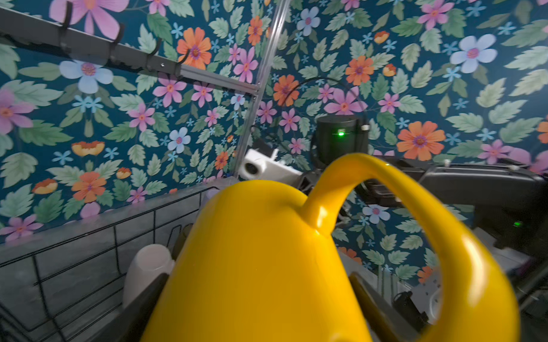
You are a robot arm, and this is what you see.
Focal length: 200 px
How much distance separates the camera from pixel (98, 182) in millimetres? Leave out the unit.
500
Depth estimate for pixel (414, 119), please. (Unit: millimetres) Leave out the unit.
663
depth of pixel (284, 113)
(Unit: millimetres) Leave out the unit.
868
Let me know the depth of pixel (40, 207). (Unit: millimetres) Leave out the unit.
416
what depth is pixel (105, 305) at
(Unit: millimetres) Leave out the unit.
355
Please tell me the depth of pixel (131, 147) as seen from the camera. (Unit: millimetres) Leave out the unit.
538
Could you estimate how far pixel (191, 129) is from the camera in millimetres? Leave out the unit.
694
